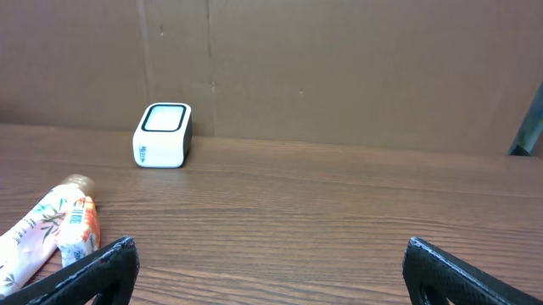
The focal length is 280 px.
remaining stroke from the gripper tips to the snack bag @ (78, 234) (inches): 5.8
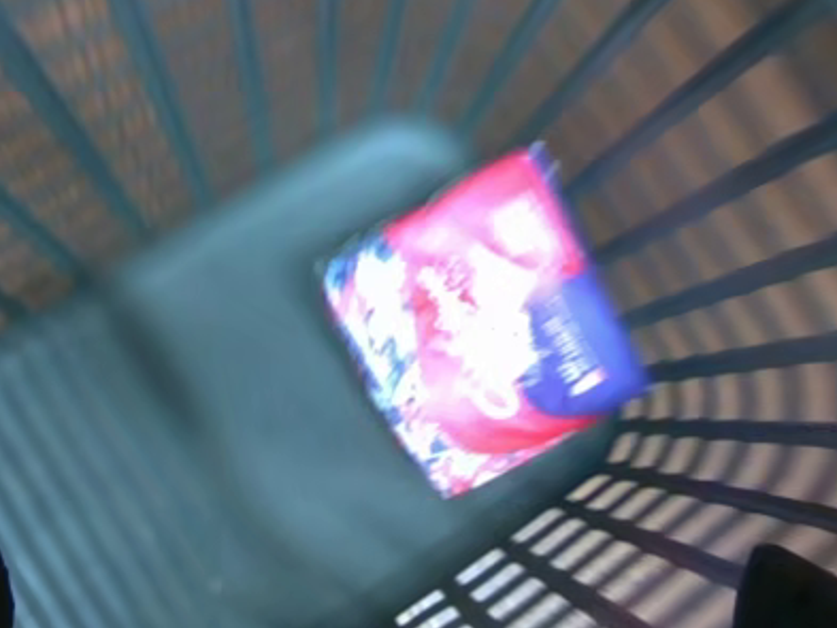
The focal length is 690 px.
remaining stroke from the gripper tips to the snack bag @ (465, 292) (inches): 8.9
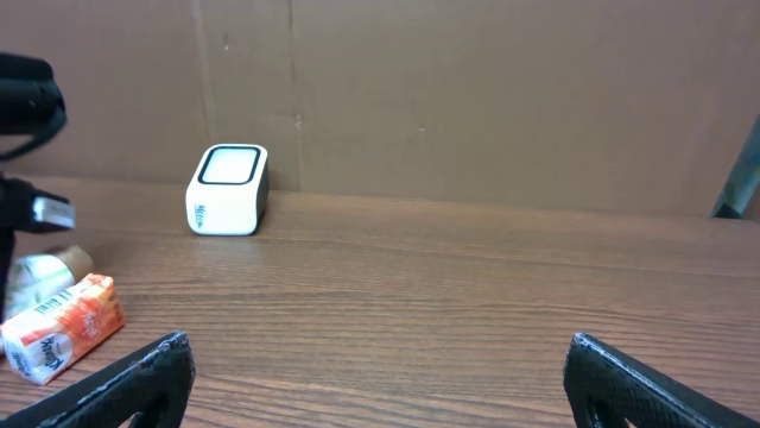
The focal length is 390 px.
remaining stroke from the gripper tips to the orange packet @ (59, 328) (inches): 6.1
